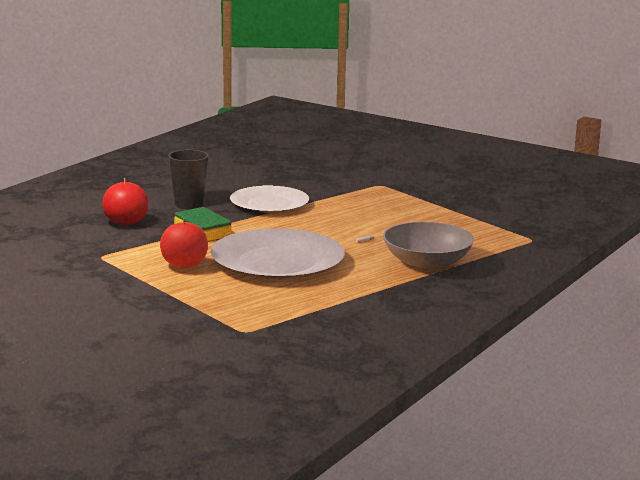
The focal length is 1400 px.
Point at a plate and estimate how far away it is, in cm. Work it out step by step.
Pixel: (269, 198)
Opposite edges: (230, 199), (308, 199)
Span in pixels = 308 - 230 = 78 px
Physical span: about 14.5 cm
Distance = focal length * physical span / span in pixels = 1400 * 14.5 / 78 = 260.3 cm
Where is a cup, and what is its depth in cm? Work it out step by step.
Pixel: (188, 177)
Opposite edges: (188, 150), (188, 208)
Span in pixels = 208 - 150 = 58 px
Physical span: about 11.2 cm
Distance = focal length * physical span / span in pixels = 1400 * 11.2 / 58 = 270.3 cm
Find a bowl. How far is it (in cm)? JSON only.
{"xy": [428, 240], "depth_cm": 240.7}
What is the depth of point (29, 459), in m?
1.703
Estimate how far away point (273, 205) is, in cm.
260.2
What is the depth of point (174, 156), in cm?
259.4
